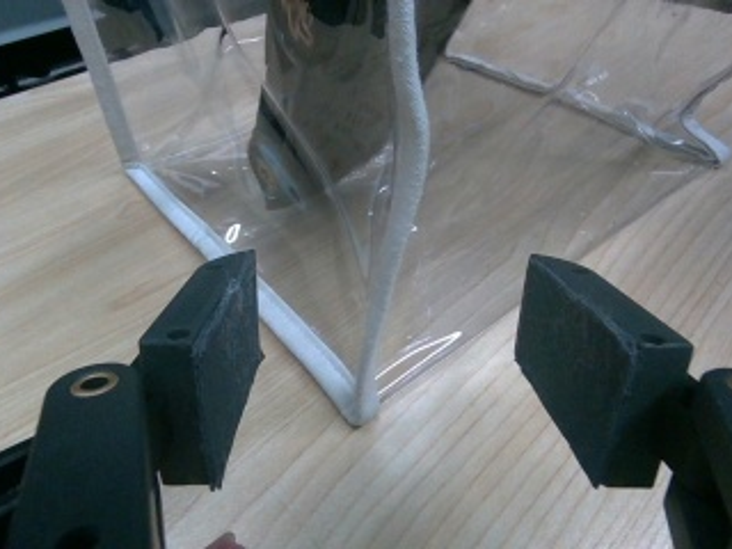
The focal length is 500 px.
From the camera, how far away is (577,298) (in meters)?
0.087

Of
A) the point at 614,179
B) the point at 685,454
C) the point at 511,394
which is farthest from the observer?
the point at 614,179

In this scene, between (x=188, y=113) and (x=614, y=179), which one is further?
(x=188, y=113)

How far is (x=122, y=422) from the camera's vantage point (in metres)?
0.059

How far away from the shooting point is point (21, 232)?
23.7cm

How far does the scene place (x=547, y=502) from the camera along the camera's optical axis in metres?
0.148

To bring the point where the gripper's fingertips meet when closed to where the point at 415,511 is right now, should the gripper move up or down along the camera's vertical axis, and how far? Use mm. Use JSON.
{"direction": "down", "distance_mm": 62}

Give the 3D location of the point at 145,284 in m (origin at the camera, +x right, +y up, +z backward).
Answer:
(-0.096, -0.004, -0.212)

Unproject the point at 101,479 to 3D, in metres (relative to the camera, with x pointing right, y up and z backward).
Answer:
(-0.028, -0.022, -0.051)

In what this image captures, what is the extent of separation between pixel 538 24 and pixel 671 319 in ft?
1.044

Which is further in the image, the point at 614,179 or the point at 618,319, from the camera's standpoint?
the point at 614,179

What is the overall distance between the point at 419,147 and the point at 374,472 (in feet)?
0.332

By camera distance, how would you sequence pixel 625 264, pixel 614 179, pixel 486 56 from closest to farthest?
pixel 625 264, pixel 614 179, pixel 486 56

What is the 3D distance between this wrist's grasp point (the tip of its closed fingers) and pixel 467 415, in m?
0.073

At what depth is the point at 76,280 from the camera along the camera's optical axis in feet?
0.703

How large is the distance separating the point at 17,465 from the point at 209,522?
0.094 metres

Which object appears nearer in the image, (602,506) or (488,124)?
(602,506)

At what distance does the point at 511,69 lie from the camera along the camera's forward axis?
1.166 feet

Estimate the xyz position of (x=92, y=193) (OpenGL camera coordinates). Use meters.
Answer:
(-0.147, 0.044, -0.260)

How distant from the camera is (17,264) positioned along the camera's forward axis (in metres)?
0.222

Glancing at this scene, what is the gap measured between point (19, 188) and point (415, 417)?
24.8 centimetres

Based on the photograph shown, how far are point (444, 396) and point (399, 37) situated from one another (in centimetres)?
12.0

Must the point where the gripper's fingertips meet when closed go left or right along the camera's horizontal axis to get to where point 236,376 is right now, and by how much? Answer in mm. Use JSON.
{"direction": "left", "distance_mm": 28}

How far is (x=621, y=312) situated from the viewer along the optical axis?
0.081 m

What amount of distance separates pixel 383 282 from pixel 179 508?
93 millimetres

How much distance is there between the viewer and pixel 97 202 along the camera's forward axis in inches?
9.97

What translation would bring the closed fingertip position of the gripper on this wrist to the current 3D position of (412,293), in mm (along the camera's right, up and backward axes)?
(14, 0, -93)
